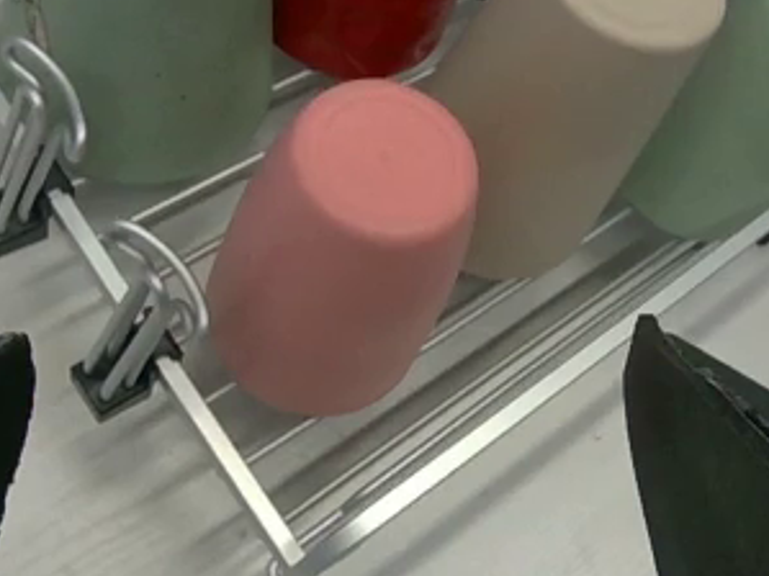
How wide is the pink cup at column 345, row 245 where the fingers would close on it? 6.5cm.
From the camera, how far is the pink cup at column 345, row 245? 26.3cm.
